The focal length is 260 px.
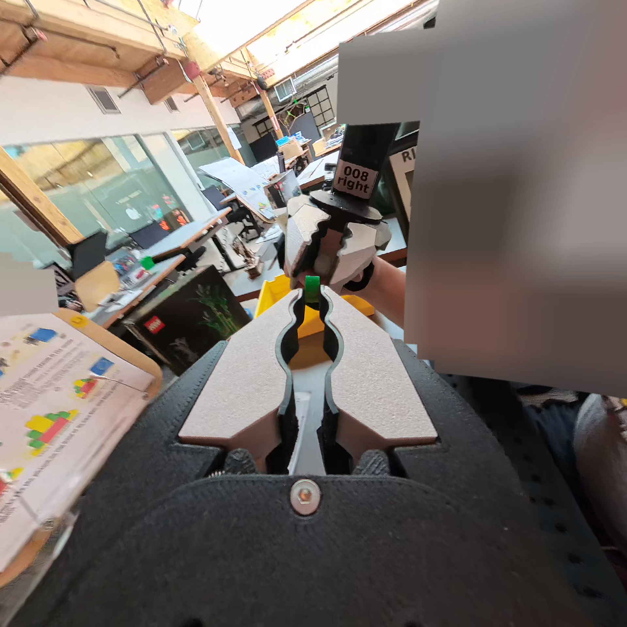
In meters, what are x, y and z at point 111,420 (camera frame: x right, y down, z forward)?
(-0.337, 0.179, 0.439)

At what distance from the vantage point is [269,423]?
6.9 centimetres

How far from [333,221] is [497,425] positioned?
1.083 feet

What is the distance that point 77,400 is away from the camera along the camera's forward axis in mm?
423

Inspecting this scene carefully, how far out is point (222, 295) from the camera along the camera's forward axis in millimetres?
574

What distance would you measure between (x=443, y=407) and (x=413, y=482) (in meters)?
0.025

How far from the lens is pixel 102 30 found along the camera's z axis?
352.7 centimetres

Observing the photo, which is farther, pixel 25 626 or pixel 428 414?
pixel 428 414

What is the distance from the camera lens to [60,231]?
2484 millimetres

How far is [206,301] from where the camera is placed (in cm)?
54.4

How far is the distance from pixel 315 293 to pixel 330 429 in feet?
0.262

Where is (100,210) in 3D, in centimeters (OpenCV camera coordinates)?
(-361.3, -174.4, 445.3)

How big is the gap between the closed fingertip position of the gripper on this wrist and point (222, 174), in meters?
1.491

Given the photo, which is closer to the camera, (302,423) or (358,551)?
(358,551)

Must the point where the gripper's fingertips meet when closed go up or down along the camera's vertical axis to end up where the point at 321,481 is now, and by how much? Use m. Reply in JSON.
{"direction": "down", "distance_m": 0.048}

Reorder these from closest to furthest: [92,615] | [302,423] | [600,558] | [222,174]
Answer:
[92,615] < [600,558] < [302,423] < [222,174]

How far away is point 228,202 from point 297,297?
5.021 meters

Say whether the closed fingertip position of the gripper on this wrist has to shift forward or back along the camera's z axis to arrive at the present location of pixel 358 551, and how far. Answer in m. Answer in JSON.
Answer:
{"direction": "back", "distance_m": 0.109}

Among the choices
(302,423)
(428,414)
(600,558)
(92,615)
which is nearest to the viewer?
(92,615)

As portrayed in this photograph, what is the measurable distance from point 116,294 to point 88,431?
6.107ft

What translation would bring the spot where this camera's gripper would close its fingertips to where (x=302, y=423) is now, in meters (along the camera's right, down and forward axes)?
(-0.019, 0.214, 0.326)

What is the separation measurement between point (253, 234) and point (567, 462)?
509.8 centimetres

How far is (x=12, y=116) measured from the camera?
3.505 m

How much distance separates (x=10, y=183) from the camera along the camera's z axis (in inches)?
88.23

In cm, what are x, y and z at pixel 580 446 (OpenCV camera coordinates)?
(35.8, 17.8, 35.3)

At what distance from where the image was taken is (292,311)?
0.112 m

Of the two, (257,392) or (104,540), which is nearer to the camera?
(104,540)
